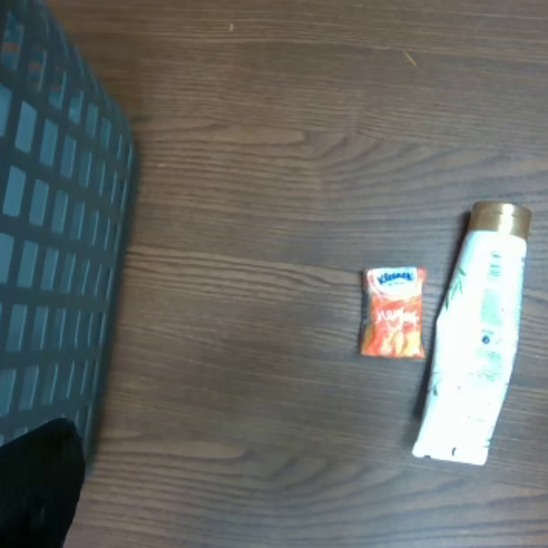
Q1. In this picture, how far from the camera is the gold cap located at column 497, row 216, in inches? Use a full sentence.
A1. From where the picture was taken, the gold cap located at column 497, row 216 is about 16.0 inches away.

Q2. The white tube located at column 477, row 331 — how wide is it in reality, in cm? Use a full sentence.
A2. The width of the white tube located at column 477, row 331 is 6.3 centimetres.

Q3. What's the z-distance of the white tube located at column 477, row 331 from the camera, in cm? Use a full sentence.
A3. The white tube located at column 477, row 331 has a depth from the camera of 39.6 centimetres.

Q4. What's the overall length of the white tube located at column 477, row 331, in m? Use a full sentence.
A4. The real-world length of the white tube located at column 477, row 331 comes to approximately 0.207 metres.

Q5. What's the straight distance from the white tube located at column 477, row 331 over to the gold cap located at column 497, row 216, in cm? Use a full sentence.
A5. Measured point to point, the white tube located at column 477, row 331 and the gold cap located at column 497, row 216 are 9.4 centimetres apart.

